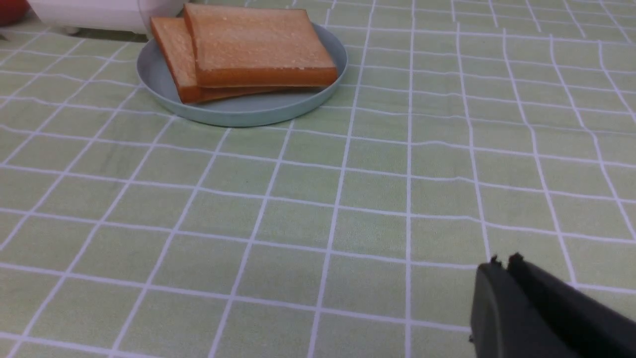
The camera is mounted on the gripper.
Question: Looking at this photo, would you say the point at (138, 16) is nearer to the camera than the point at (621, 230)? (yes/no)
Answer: no

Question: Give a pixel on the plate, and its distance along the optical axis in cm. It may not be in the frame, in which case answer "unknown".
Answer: (238, 116), 35.2cm

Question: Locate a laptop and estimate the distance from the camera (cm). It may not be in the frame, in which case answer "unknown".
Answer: unknown

